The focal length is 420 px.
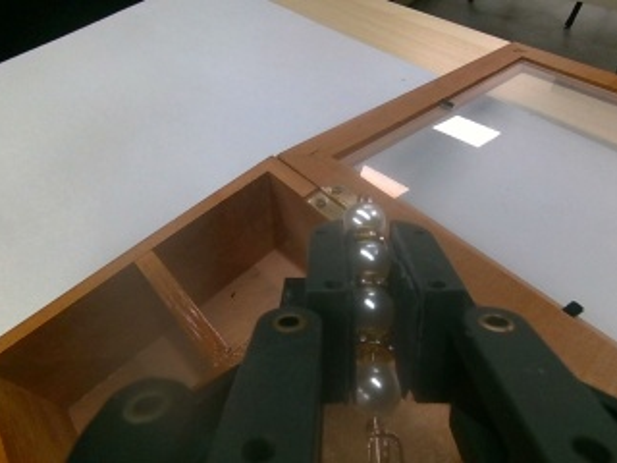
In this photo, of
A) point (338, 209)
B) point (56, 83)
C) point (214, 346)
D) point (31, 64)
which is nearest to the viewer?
point (214, 346)

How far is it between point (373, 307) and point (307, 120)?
8.32 inches

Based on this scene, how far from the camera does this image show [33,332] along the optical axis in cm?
14.6

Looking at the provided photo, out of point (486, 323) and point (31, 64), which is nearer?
point (486, 323)

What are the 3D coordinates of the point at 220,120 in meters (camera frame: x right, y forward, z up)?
(-0.060, 0.291, 0.076)

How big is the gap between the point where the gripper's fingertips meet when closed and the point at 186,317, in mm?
64

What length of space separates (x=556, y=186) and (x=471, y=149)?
5.0 centimetres

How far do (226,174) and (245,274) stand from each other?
0.078 m

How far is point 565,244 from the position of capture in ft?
0.609

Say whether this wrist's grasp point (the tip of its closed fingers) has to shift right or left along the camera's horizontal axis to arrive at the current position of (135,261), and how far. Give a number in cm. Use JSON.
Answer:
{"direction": "left", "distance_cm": 7.7}

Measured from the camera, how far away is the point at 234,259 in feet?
0.636

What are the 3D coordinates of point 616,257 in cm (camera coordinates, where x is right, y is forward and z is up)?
(13.5, 17.7, -1.1)

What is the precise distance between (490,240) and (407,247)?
4.94 inches

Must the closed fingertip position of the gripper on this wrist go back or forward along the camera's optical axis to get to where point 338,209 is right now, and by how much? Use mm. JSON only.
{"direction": "forward", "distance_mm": 47}

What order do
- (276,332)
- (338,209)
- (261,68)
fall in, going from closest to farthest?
(276,332) < (338,209) < (261,68)

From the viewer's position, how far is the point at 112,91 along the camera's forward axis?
1.104 feet

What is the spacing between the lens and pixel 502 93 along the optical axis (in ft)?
0.772

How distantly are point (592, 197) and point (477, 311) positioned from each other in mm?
172

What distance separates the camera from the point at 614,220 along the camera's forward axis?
0.188 meters

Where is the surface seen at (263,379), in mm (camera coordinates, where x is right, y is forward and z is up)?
(-6, 57, -20)

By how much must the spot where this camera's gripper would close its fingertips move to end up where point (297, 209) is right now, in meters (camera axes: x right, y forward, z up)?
(-0.019, 0.063, 0.016)

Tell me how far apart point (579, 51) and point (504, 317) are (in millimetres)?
1636

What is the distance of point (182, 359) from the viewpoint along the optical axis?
18.2 centimetres

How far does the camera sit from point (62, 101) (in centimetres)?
33.9

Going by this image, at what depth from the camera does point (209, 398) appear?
2.51 inches

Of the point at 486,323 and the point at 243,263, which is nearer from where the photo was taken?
the point at 486,323
